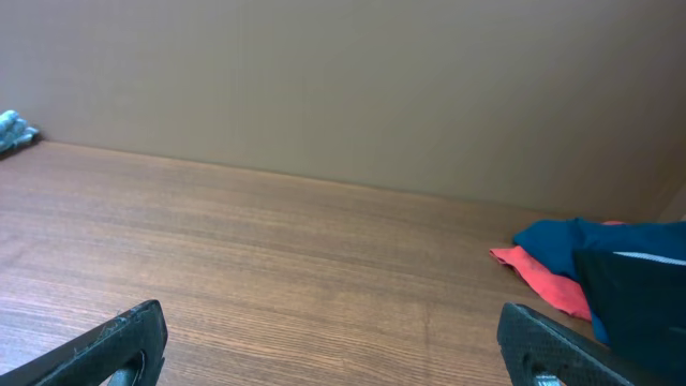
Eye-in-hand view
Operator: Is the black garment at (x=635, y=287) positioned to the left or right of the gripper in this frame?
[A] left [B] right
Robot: [B] right
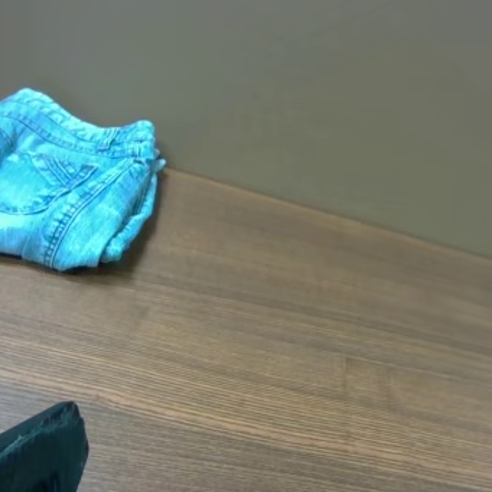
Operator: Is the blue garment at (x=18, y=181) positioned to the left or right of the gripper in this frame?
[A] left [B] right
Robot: [A] left
